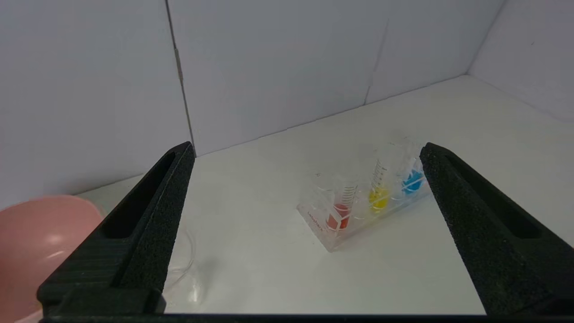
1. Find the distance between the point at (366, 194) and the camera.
40.9 cm
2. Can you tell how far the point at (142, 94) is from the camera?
39.4 cm
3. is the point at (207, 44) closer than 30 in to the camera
Yep
